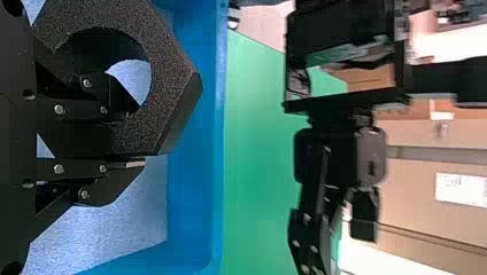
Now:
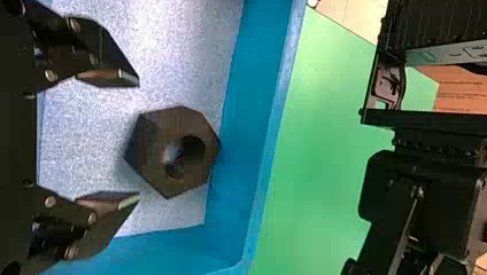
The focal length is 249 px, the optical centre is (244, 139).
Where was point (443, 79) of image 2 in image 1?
[351, 80]
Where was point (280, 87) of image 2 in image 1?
[219, 96]
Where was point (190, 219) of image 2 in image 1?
[154, 238]
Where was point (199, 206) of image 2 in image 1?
[161, 224]
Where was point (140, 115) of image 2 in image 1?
hidden
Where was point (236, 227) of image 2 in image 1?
[201, 231]
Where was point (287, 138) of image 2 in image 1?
[232, 144]
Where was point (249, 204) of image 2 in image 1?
[210, 205]
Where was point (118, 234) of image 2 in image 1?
[80, 268]
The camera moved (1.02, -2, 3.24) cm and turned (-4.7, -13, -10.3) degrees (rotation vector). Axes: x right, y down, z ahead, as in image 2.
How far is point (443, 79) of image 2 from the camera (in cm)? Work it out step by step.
Match in image 1: (351, 80)
Lens distortion: small
With the camera's turn undone = (351, 80) rotated by (4.7, 13, 10.3) degrees = (443, 77)
Shift in y = 77 - 79 = -2 px, too small to triangulate
Estimated depth ≈ 185.1 cm
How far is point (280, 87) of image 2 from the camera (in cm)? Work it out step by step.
Match in image 1: (219, 96)
Lens distortion: small
With the camera's turn undone = (219, 96) rotated by (4.7, 13, 10.3) degrees = (286, 76)
Shift in y = 76 - 87 = -11 px
Pixels from centre = 76 - 139 = -63 px
Depth = (focal length · move down - pixels from centre · move ahead) / shift = (249 · (-2) - (-63) · 3.24) / (-11) = (-498 - (-204.12)) / (-11) = -293.88 / (-11) = 26.7 cm
